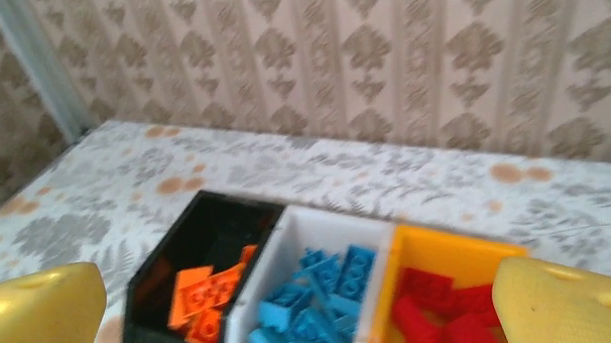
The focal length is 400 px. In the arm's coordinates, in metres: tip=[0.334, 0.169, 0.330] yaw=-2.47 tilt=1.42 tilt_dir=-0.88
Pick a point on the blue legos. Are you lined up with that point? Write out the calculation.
Blue legos: pixel (317, 306)
Where the gripper would land, going straight down: below the picture
Error right in the picture ≈ -0.025 m
Error up in the picture ≈ 0.166 m
Picture right, in the arm's axes = (cos(yaw), sin(yaw)) = (cos(-2.47), sin(-2.47)) = (-0.783, -0.622)
Picture up, in the arm's axes = (-sin(yaw), cos(yaw)) = (0.622, -0.783)
Move = error right × picture right + error up × picture up = -0.025 × (-0.783, -0.622) + 0.166 × (0.622, -0.783) = (0.123, -0.114) m
Target = tip + move = (0.334, 0.169) + (0.123, -0.114) = (0.457, 0.055) m
Distance to move = √(0.123² + (-0.114)²) = 0.168 m
Lined up (within 0.02 m)? 0.168 ≥ 0.02, so no
